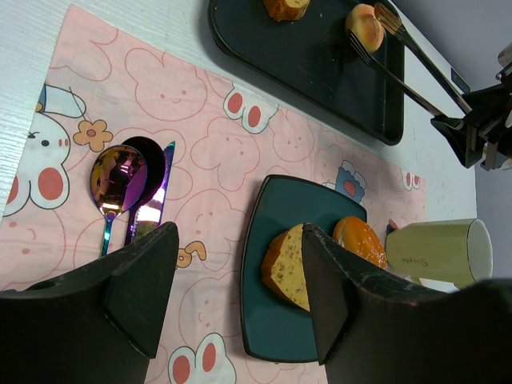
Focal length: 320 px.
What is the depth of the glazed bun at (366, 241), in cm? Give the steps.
True span ≈ 5.9 cm
Edges: (337, 225), (384, 252)
Span in the image = √((384 - 337)² + (252 - 225)²) = 54 px
Depth = focal length × true span / span in the image = 320 × 5.9 / 54 = 35.0 cm
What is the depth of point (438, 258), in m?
0.38
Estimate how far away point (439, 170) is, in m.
0.59
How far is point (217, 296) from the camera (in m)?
0.28
